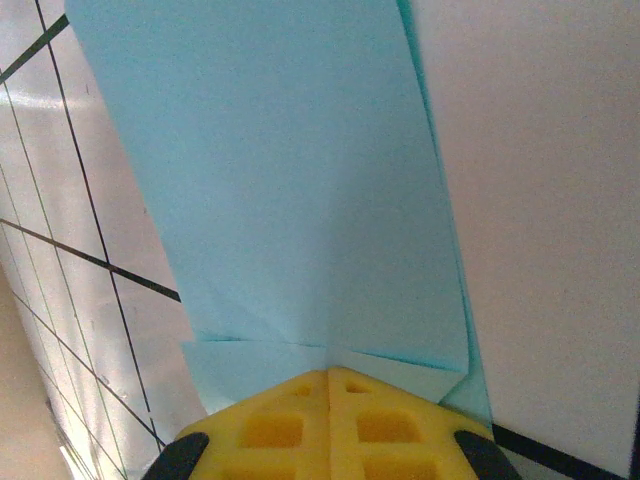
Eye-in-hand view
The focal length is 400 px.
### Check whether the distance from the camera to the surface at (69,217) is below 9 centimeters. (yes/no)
No.

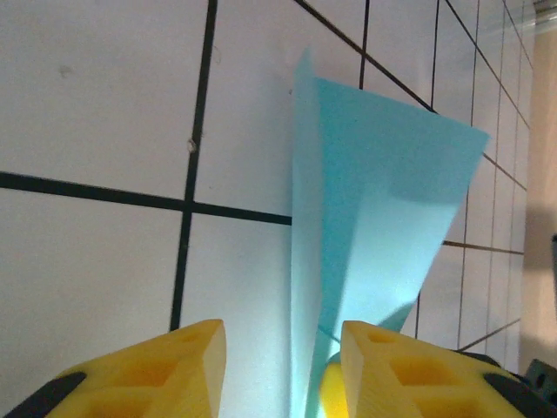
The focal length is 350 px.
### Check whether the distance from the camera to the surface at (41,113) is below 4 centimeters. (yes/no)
No.

